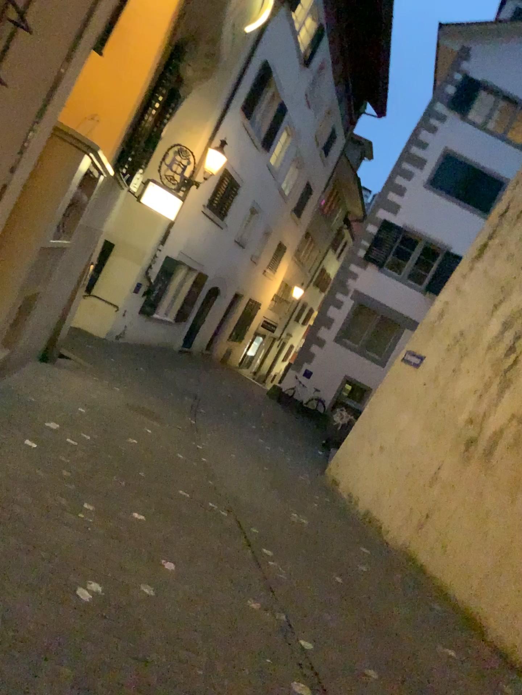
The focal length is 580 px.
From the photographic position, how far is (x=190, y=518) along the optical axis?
461cm

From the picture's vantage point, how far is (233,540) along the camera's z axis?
4.66m

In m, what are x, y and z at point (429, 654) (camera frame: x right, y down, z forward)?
(1.19, 2.21, 4.08)

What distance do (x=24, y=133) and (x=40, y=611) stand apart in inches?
79.5

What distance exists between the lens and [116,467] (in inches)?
192

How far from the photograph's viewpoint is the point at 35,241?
4.53 m

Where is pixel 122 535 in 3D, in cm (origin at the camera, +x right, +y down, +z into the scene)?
(-85, 120, 357)

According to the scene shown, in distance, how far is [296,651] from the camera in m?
3.20

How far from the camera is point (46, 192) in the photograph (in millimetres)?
4332

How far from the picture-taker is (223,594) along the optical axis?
3471mm

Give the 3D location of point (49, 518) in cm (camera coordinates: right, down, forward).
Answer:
(-118, 100, 324)

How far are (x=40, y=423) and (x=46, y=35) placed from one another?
132 inches

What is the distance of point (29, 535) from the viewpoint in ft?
9.59

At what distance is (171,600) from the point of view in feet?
9.99
